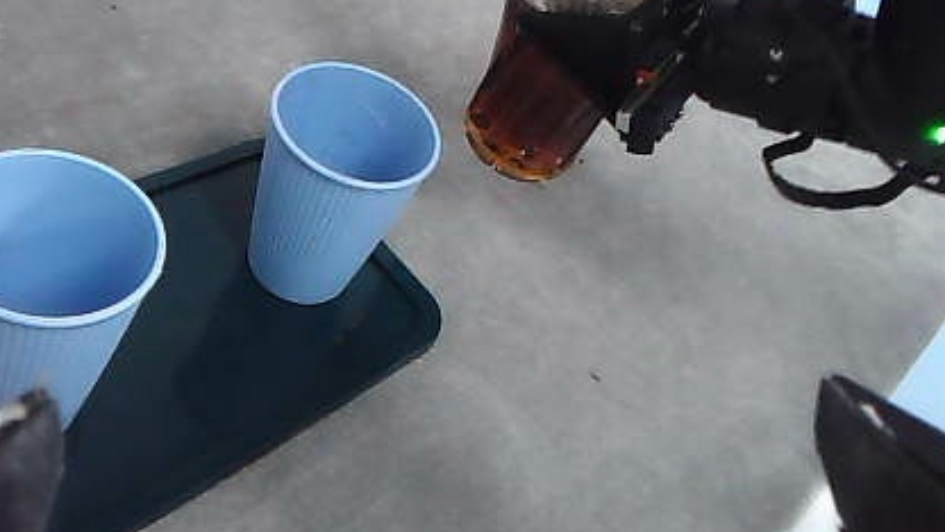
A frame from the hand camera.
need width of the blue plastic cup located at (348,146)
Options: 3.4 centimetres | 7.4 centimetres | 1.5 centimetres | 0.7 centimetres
7.4 centimetres
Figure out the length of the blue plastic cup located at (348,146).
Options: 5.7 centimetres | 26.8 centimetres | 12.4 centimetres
12.4 centimetres
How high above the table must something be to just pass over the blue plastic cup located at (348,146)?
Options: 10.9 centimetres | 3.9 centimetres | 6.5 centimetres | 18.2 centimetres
10.9 centimetres
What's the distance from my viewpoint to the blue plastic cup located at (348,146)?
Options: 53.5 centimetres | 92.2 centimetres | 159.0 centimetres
53.5 centimetres
